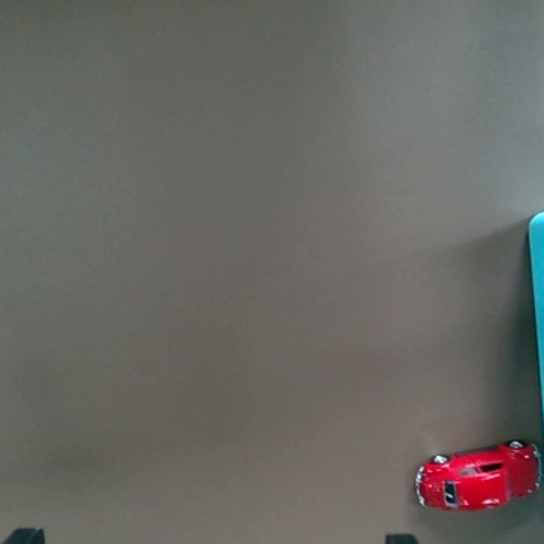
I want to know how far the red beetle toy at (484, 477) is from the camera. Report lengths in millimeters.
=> That's 388 mm.
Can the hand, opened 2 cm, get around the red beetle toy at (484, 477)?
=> no
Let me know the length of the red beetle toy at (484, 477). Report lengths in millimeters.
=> Roughly 87 mm.
